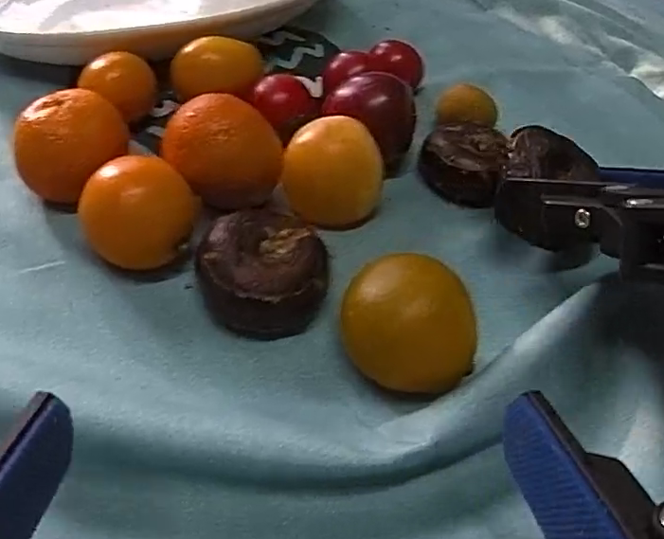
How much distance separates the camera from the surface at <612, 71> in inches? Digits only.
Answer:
12.7
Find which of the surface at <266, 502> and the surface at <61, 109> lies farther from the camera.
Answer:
surface at <61, 109>
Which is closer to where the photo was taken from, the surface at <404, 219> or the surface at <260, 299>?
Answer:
surface at <260, 299>
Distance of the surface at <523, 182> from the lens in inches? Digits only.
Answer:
7.3
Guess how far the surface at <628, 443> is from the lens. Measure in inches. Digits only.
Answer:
5.6
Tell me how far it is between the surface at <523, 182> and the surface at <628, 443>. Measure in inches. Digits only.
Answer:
3.5
